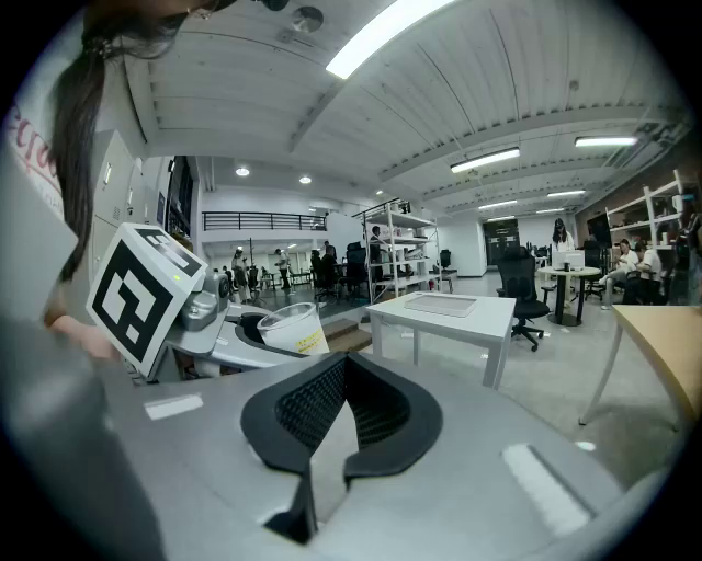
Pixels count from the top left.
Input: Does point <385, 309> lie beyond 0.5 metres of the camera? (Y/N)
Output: Y
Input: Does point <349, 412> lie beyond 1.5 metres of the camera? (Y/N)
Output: N
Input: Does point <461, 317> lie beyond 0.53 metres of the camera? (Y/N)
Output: Y
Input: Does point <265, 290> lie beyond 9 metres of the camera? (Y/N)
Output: N
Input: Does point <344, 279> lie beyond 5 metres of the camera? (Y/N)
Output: N
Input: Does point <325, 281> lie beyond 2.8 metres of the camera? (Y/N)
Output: Y
